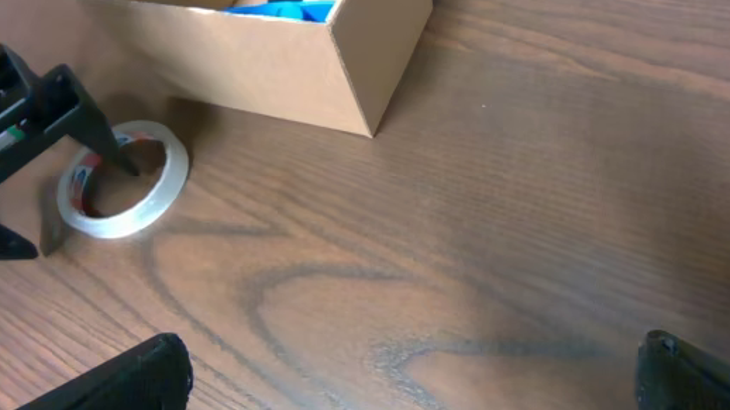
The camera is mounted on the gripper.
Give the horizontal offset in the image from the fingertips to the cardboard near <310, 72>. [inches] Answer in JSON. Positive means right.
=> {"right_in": -2.4}
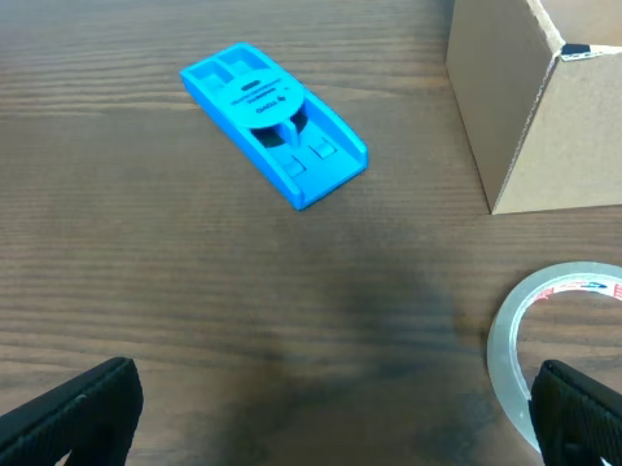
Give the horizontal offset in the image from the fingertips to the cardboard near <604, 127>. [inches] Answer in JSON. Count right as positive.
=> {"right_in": 4.5}
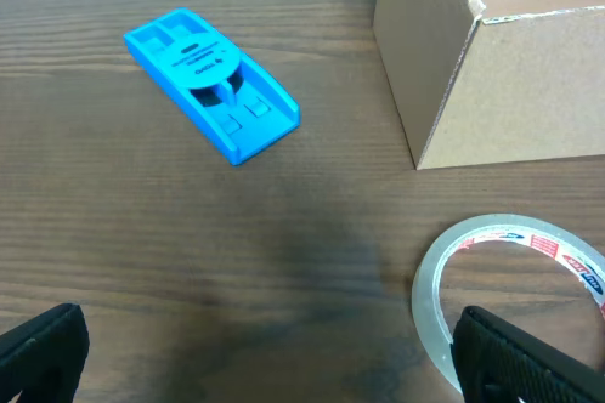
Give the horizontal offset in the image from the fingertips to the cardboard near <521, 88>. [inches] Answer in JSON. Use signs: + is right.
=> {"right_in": 4.5}
